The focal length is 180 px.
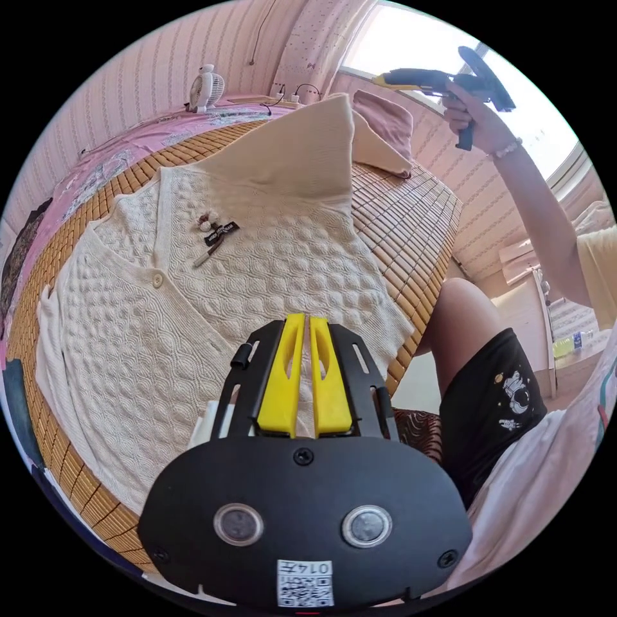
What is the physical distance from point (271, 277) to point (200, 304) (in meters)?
0.08

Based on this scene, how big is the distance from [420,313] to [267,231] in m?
0.26

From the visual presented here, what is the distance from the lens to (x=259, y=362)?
0.272ft

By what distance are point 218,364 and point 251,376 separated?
0.10 metres

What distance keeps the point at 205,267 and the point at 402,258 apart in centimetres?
30.1

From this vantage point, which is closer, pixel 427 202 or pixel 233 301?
pixel 233 301

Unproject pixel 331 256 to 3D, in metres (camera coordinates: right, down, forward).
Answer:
(0.028, -0.077, 0.229)

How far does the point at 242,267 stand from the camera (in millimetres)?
193

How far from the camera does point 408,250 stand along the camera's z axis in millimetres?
295

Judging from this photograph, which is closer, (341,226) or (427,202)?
(341,226)

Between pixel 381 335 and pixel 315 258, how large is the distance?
0.411 ft

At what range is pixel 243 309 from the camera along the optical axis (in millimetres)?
179

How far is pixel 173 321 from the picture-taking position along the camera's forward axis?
15.6 cm

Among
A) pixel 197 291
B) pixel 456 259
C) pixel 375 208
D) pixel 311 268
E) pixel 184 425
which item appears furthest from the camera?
pixel 456 259

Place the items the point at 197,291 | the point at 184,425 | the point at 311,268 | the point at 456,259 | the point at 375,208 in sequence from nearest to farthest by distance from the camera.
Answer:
the point at 184,425 → the point at 197,291 → the point at 311,268 → the point at 375,208 → the point at 456,259

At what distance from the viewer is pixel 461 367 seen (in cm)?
22.1

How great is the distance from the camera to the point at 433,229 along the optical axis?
355mm

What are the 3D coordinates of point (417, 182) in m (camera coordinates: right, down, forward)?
(0.369, -0.457, 0.457)

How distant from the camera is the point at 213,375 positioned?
0.15 metres

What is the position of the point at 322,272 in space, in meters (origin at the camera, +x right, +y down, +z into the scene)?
(0.016, -0.053, 0.217)

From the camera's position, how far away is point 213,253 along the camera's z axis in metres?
0.19

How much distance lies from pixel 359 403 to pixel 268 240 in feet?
0.69

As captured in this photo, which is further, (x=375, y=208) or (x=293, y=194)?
(x=375, y=208)
